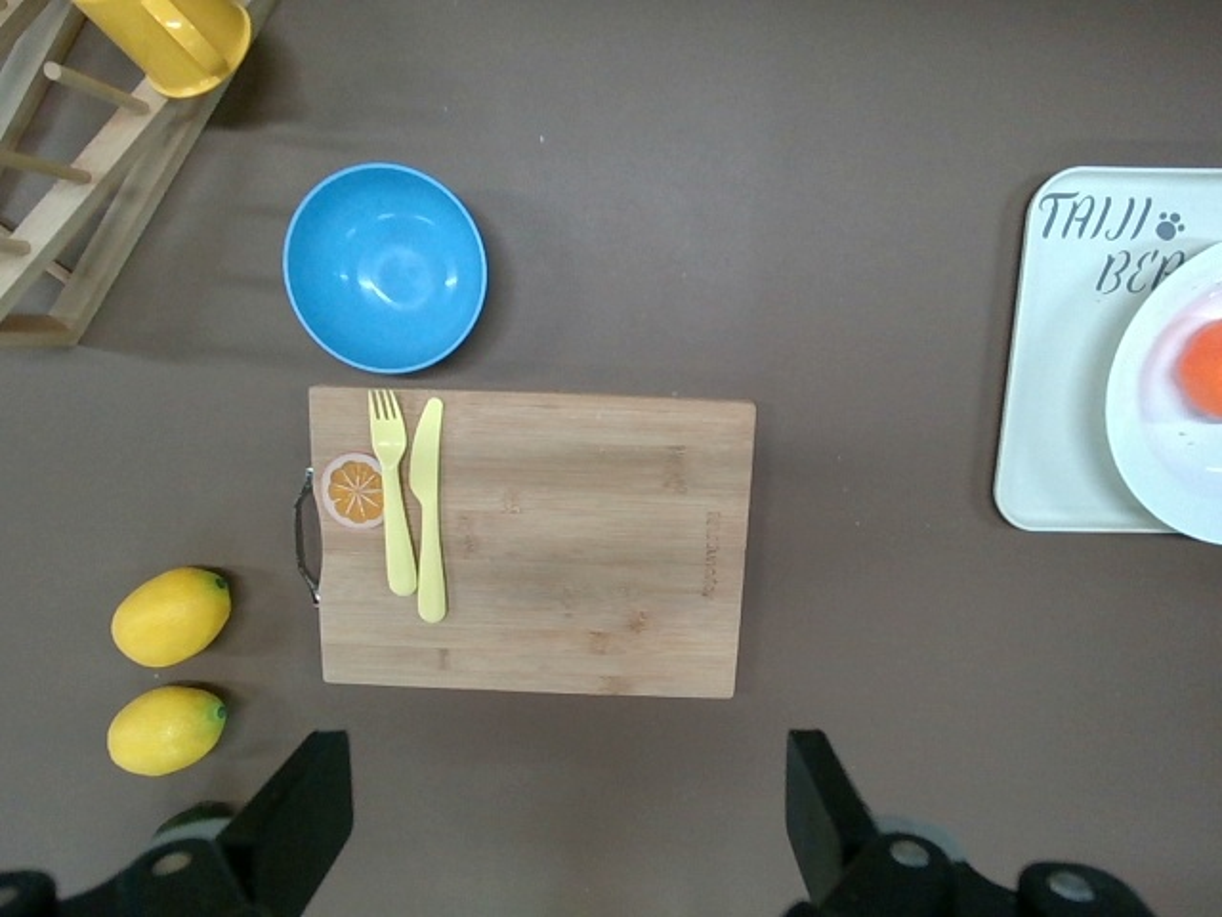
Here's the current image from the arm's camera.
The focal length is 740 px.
in this photo, which way does the orange located at (350, 495) have to slide to end up at the white plate located at (1165, 444): right or left?
[1] left [2] right
Answer: [2] right
The orange located at (350, 495) wider than 1.3 inches?
[1] No [2] Yes
Answer: [2] Yes
